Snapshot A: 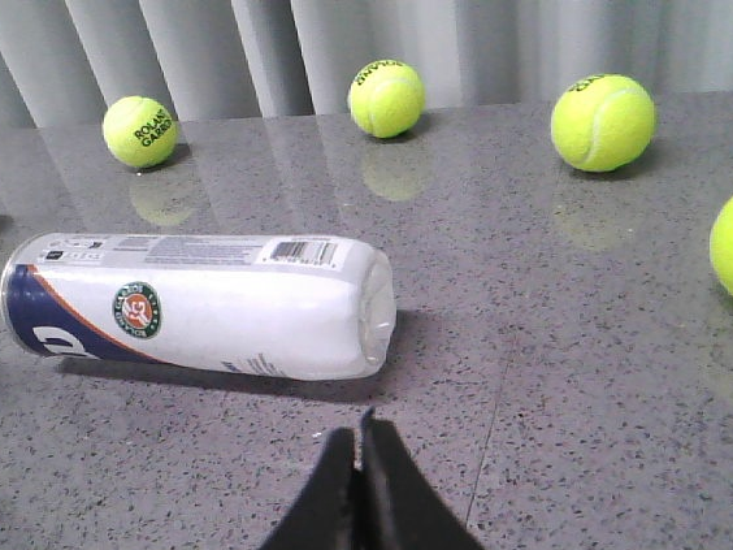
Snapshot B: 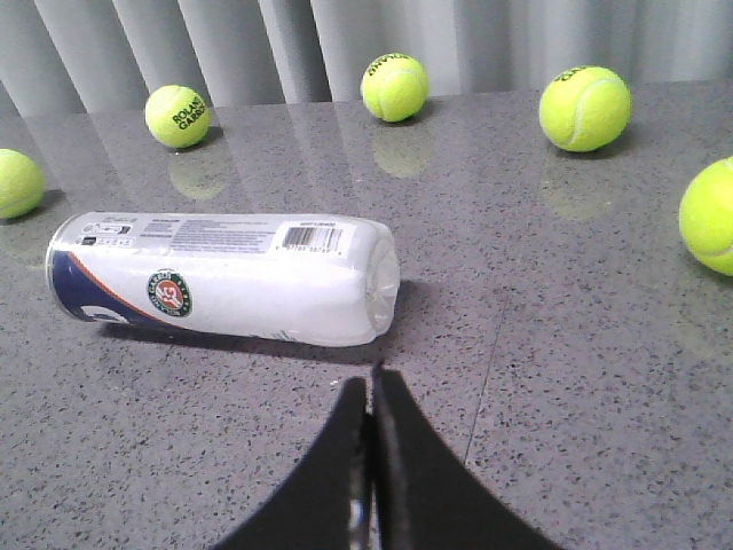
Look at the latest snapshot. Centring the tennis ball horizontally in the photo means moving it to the left.
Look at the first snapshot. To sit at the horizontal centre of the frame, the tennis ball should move left.
